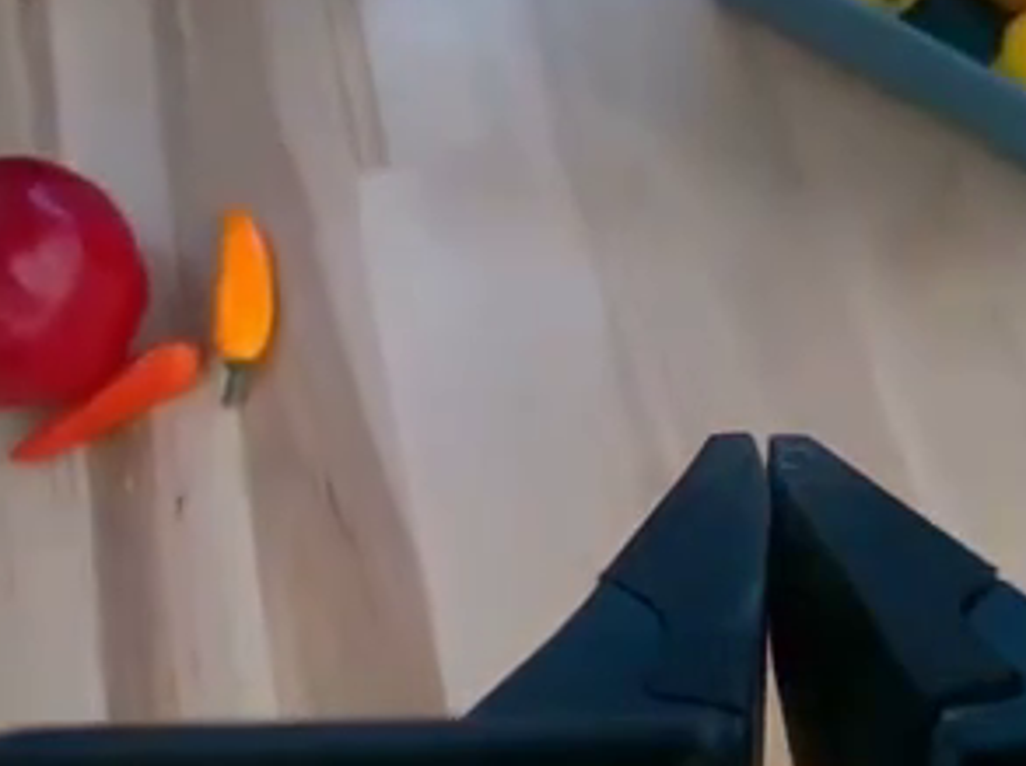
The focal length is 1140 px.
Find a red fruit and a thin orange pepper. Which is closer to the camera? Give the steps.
Red fruit: at (1, 271), depth ≈ 28.4 cm
Thin orange pepper: at (155, 376), depth ≈ 31.5 cm
Comparison: 28.4 < 31.5
Answer: red fruit
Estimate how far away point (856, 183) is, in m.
0.34
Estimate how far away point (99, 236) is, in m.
0.30
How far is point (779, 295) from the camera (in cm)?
33.1
